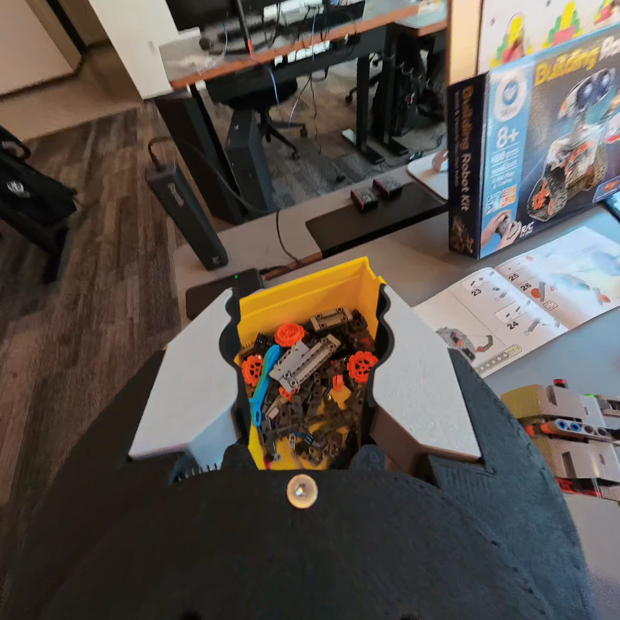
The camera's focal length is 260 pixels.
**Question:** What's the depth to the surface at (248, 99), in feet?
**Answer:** 5.4 ft

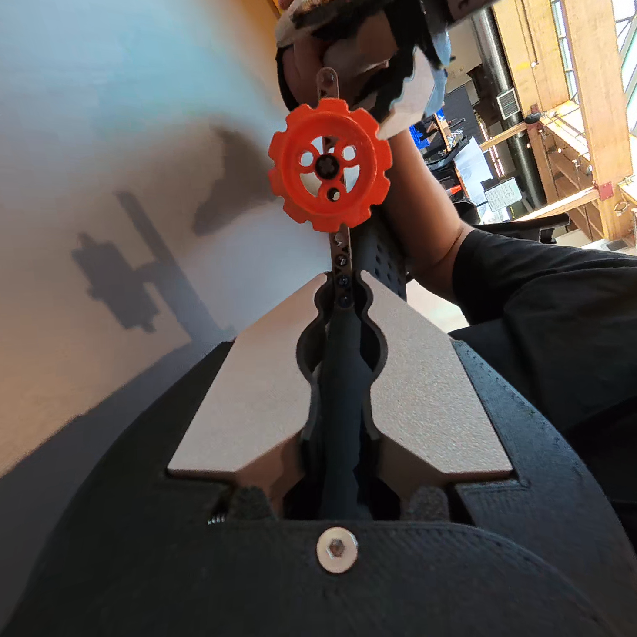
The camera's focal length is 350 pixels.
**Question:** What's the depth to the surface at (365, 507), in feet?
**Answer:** 0.6 ft

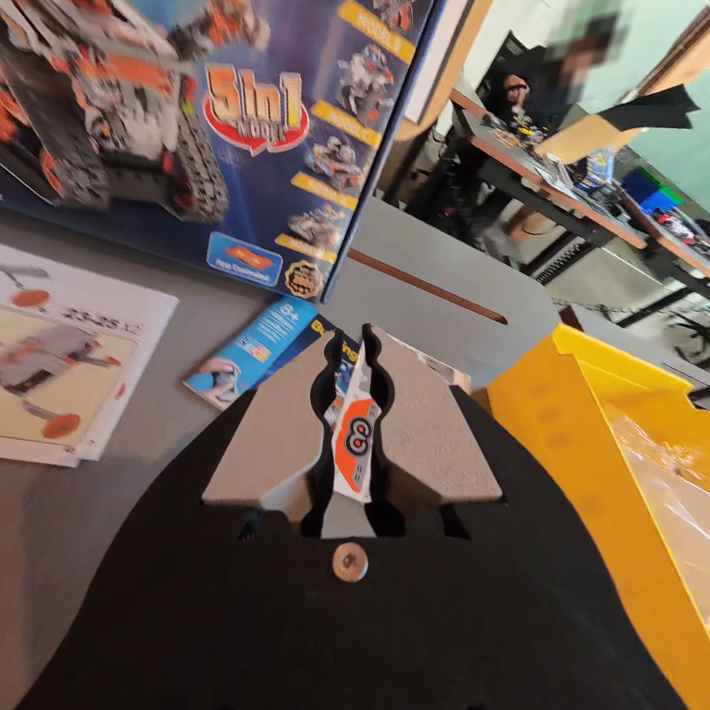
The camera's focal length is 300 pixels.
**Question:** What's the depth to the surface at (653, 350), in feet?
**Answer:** 2.3 ft

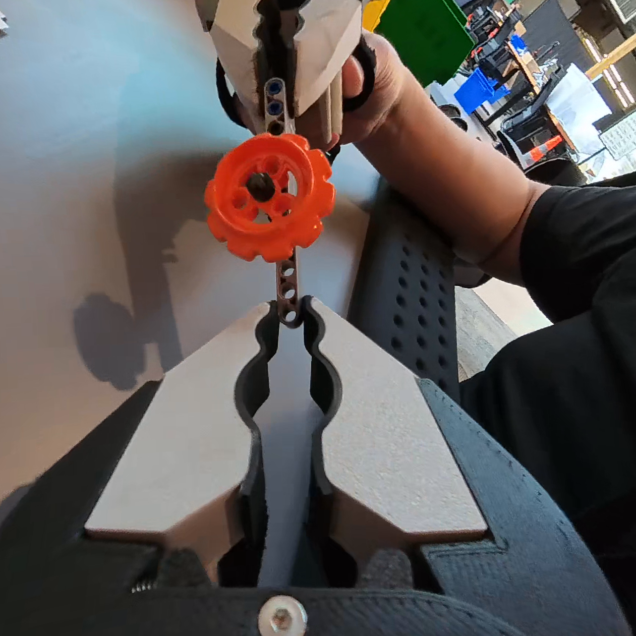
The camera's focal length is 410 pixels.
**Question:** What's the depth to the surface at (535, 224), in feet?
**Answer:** 1.3 ft

